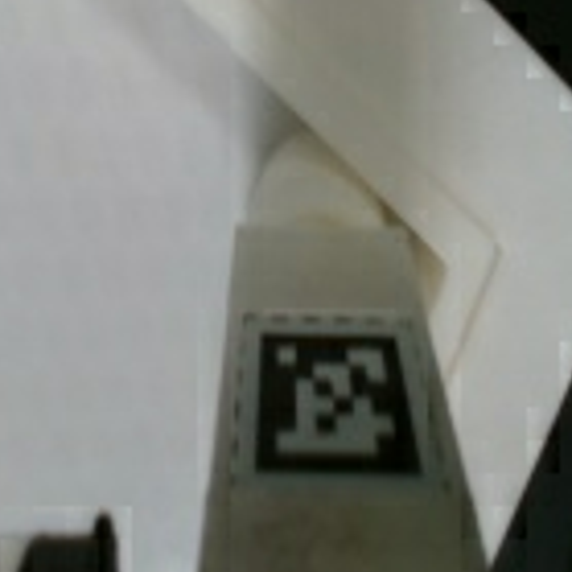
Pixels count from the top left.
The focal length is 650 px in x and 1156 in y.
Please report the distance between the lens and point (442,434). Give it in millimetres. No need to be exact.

Approx. 84 mm.

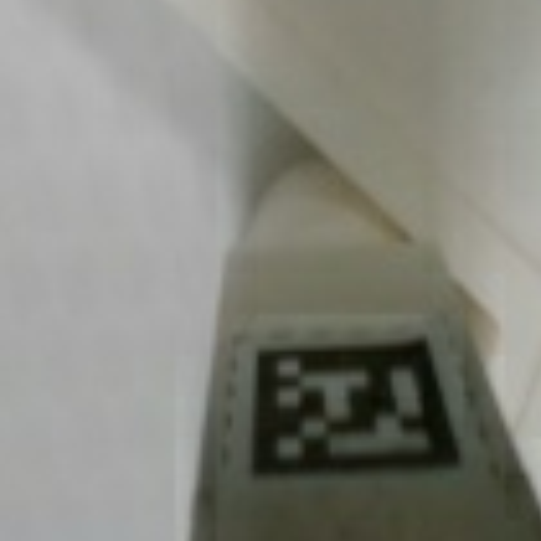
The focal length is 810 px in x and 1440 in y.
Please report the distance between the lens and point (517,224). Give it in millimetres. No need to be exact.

Approx. 120 mm.

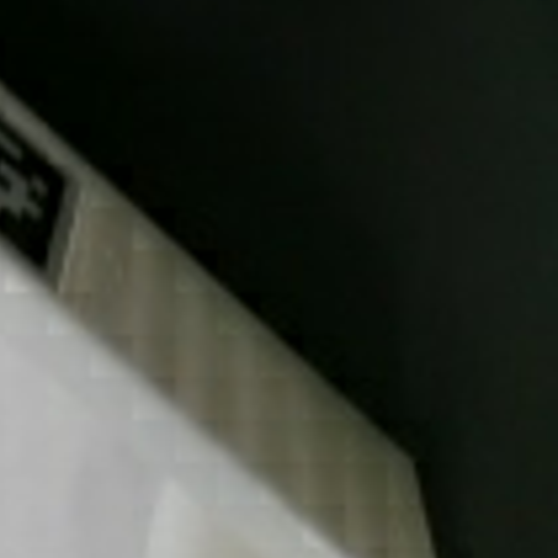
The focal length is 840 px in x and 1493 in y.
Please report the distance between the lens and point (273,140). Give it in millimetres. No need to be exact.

Approx. 145 mm.

